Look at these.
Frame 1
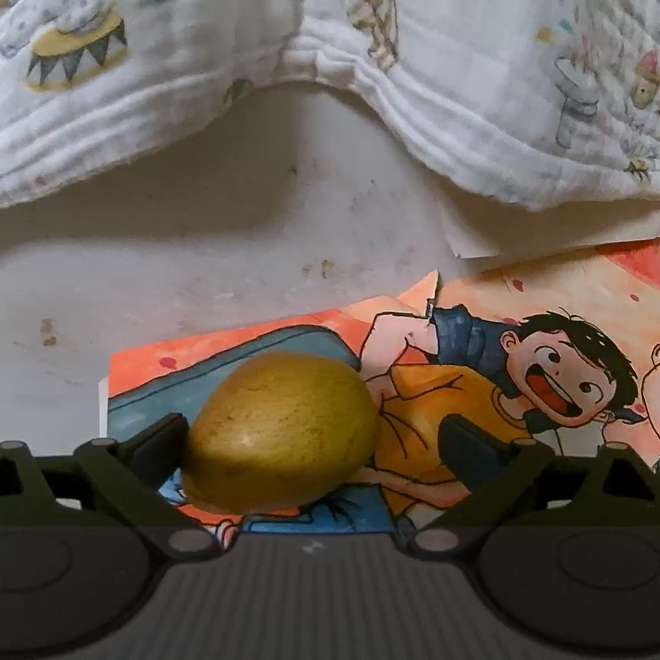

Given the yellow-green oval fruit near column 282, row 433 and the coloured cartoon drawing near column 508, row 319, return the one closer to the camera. yellow-green oval fruit
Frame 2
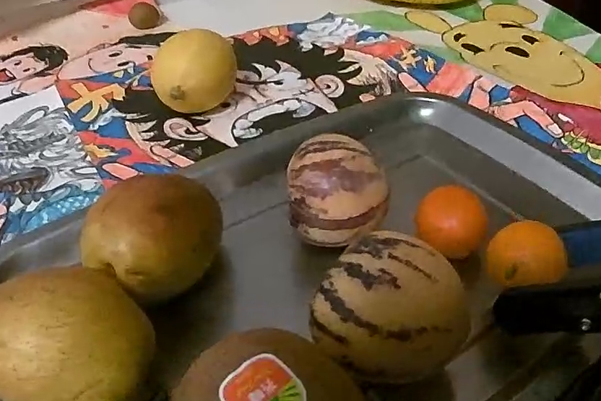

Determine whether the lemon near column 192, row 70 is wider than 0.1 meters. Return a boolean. false
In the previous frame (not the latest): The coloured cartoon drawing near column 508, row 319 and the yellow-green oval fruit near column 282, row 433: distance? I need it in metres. 0.15
